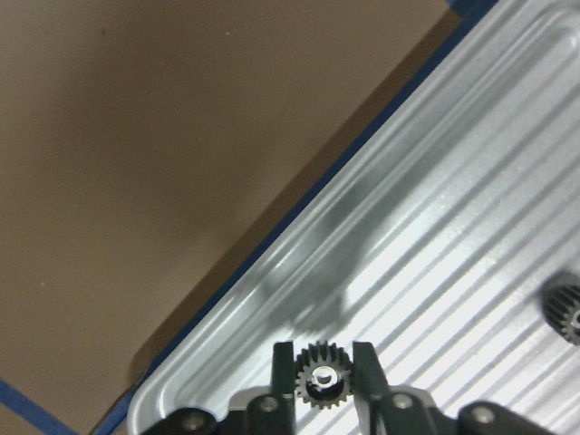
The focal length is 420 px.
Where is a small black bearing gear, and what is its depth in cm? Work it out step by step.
Pixel: (323, 364)
Edge pixels: (323, 342), (323, 407)
Apparent span = 407 - 342 = 65 px
Actual span ~ 2.2 cm
Distance = focal length * actual span / apparent span = 420 * 2.2 / 65 = 14.2 cm
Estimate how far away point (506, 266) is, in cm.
16.7
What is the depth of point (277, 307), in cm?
17.2
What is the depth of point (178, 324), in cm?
17.5
